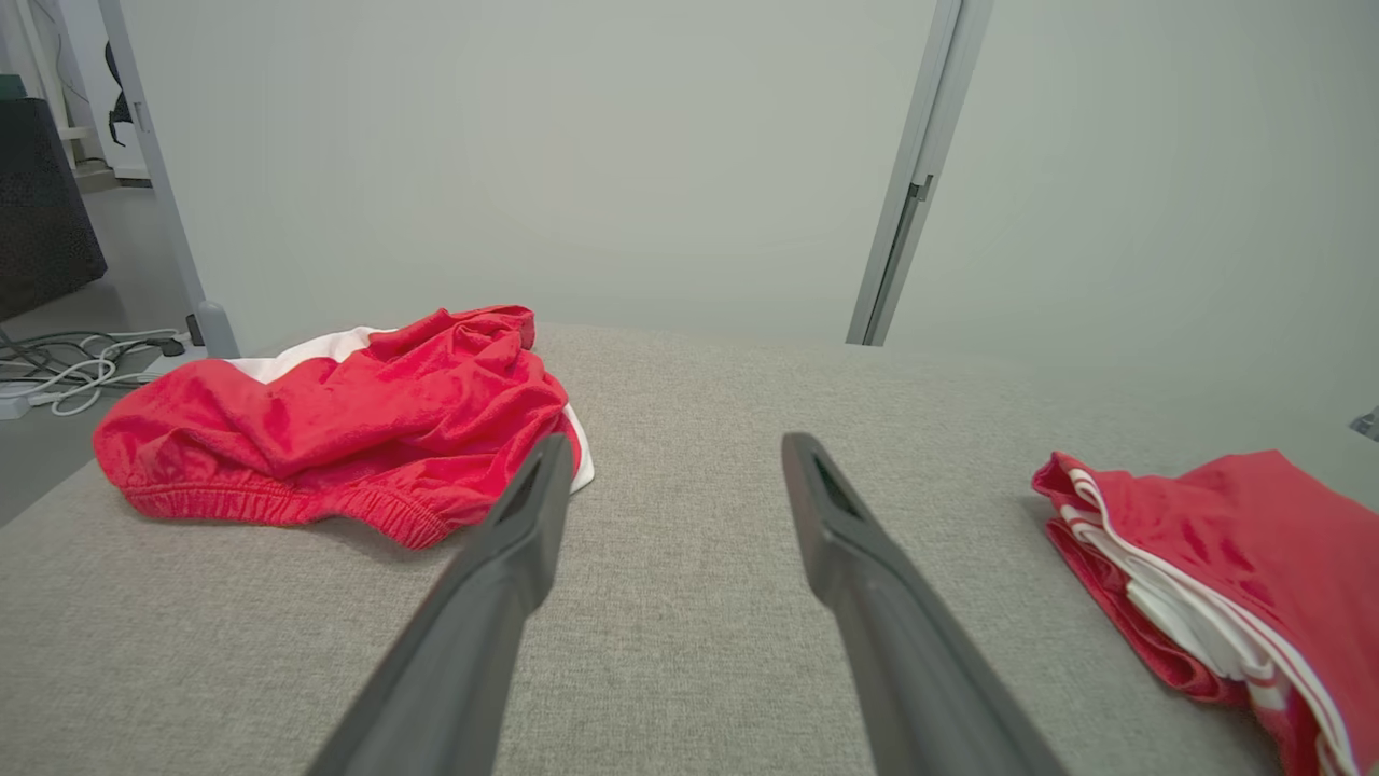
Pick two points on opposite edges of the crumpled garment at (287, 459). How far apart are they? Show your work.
Actual span ≈ 21.1 cm
Endpoints: (123, 494), (567, 400)
Apparent span = √((567 − 123)² + (494 − 400)²) = 454 px
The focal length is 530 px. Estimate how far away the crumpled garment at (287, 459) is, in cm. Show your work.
Distance from the camera = focal length × actual span / apparent span = 530 × 21.1 / 454 = 24.6 cm
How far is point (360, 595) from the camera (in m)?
0.218
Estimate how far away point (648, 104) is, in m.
0.668
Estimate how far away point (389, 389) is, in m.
0.277
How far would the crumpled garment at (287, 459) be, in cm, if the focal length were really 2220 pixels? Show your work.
Distance from the camera = focal length × actual span / apparent span = 2220 × 21.1 / 454 = 103.2 cm
